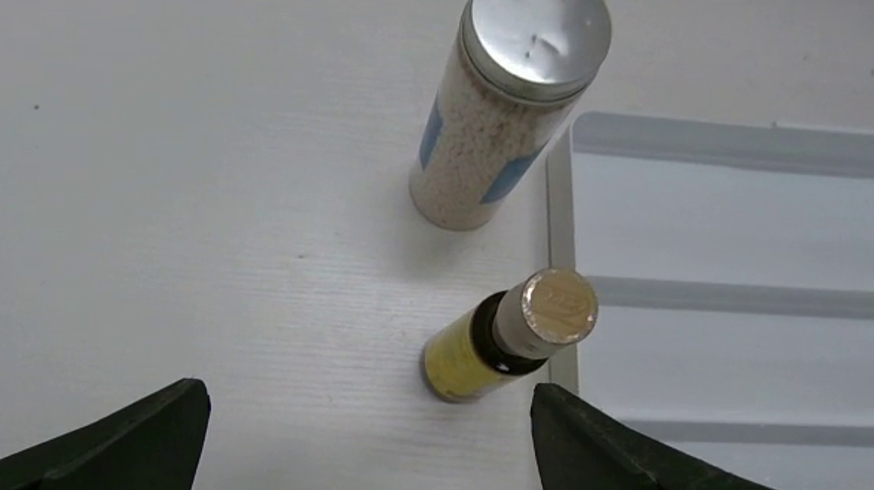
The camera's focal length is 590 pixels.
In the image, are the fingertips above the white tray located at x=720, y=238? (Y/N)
N.
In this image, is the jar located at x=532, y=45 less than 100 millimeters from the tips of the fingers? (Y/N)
N.
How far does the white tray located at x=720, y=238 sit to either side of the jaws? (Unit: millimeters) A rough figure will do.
Right 220 millimeters.
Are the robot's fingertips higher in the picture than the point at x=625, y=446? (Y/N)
Y.
